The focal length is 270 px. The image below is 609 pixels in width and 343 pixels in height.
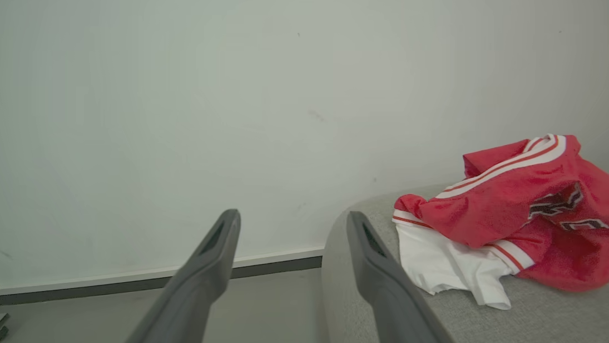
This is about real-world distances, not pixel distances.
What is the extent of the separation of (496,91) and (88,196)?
1.00m

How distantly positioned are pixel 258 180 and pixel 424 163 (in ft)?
1.35

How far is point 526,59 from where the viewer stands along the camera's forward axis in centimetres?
60.6

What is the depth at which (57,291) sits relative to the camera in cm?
73.4

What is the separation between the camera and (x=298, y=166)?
26.05 inches

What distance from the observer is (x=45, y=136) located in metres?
0.58

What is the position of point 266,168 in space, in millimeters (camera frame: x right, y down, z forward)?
(-94, -5, 659)

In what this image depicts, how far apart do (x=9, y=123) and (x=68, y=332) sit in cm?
54.5

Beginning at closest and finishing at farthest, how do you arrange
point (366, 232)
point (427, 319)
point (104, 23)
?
point (427, 319) < point (366, 232) < point (104, 23)

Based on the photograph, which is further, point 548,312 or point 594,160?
point 594,160

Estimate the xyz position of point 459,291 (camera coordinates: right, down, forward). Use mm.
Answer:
(143, 111, 242)

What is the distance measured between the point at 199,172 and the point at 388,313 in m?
0.65

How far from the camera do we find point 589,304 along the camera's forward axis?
0.20 meters

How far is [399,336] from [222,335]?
0.69 meters

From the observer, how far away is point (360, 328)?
10.66 inches

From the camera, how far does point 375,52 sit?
0.58 meters

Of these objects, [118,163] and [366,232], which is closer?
[366,232]

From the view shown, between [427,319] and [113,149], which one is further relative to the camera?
[113,149]

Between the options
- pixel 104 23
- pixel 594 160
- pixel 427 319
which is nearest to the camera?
pixel 427 319

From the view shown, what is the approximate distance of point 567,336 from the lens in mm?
182

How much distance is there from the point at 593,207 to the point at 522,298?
8.9 centimetres

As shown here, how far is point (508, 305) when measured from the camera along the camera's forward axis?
0.21 m

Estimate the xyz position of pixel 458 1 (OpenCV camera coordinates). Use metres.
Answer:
(0.299, -0.330, 0.559)
